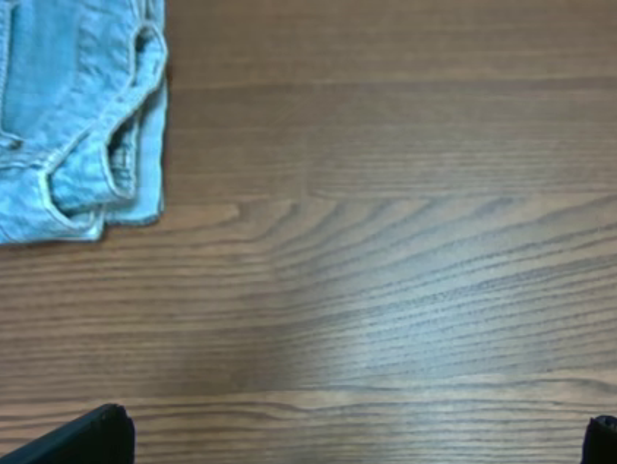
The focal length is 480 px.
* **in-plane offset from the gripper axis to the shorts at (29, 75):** left by 21.2 cm, then up by 4.9 cm
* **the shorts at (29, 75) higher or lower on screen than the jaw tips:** higher
